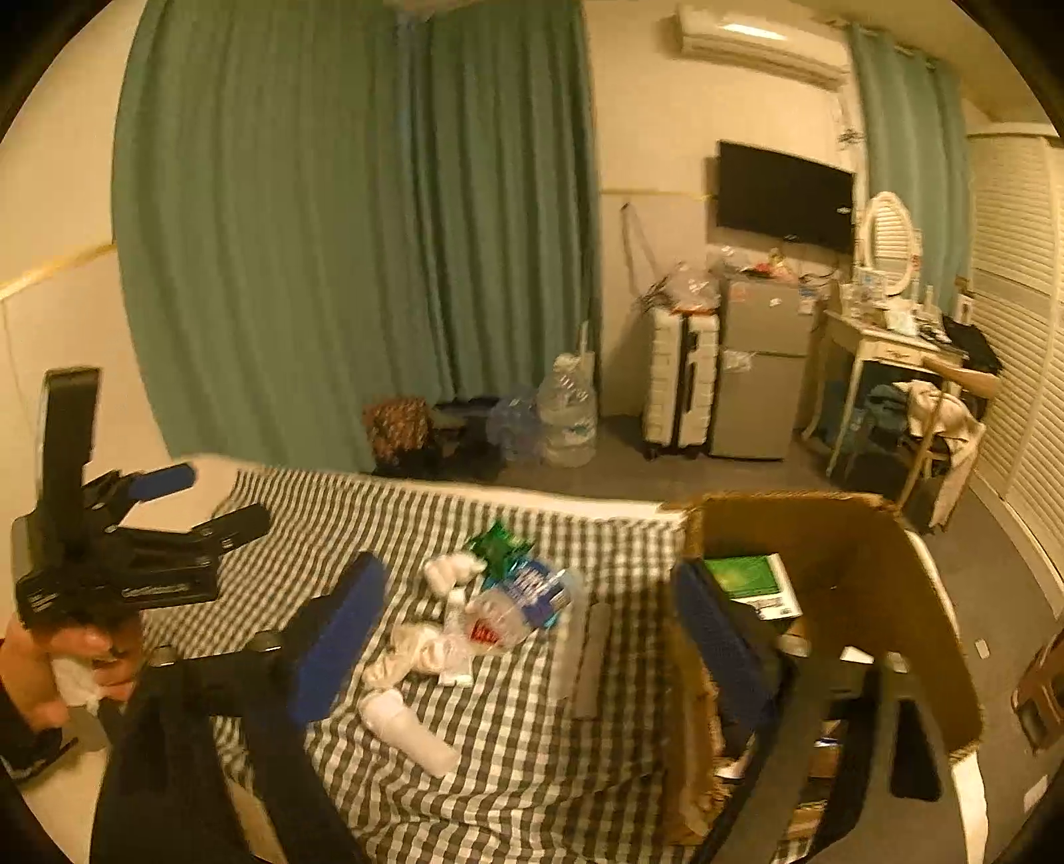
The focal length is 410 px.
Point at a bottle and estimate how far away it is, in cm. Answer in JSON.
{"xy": [566, 406], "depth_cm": 160.5}
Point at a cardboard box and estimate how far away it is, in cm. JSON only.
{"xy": [858, 577], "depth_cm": 32.2}
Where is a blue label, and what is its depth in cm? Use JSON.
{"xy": [537, 592], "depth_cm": 37.8}
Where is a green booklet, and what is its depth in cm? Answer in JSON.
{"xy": [755, 580], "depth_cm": 32.3}
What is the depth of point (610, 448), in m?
1.859
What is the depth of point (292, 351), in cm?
116.4
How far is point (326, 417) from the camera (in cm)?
136.6
